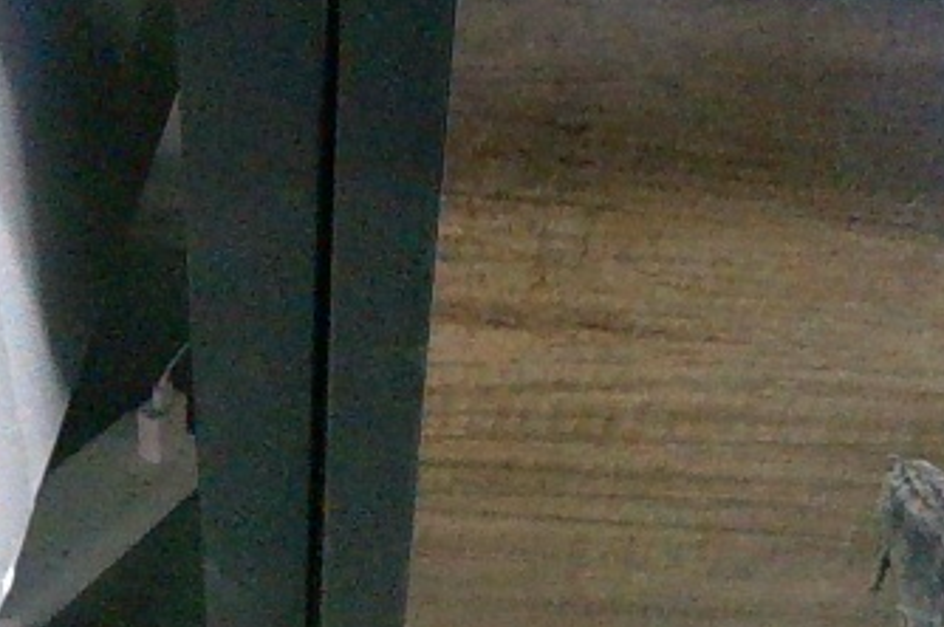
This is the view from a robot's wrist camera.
What is the projected distance from the fingertips to the wooden tier seen at (781, 413) along the approach direction, in m? Leave out the unit.
0.174

If I wanted my jaws lined up with the wooden tier seen at (781, 413), how far would I slide sideways, in m? Leave out the unit. Positive means right.
+0.120

